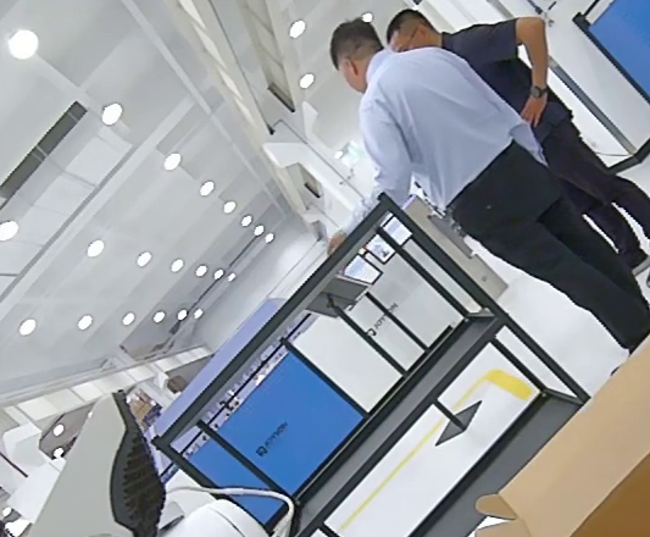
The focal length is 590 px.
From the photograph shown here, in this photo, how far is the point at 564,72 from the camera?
13.995ft

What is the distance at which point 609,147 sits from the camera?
14.372 feet

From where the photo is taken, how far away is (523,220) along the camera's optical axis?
78.27 inches

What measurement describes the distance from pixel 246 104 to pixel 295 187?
88.8cm

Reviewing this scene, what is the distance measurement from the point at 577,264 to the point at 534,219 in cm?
22.7

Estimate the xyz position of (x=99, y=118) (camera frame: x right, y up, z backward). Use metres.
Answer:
(-1.832, 1.139, -5.397)

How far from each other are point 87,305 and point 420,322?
4011mm

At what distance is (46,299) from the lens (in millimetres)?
6128

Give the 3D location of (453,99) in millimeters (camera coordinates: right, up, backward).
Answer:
(400, 537, -2000)

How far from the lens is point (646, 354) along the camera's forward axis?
1.970 feet

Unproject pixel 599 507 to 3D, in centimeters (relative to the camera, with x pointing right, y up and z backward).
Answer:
(18.8, -17.1, -37.2)

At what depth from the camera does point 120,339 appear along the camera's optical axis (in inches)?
242.33

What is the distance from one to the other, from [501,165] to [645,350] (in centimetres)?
142.5

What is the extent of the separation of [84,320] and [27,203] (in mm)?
1353

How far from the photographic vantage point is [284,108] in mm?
6752

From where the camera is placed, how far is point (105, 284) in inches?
243.95

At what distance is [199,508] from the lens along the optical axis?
360 mm
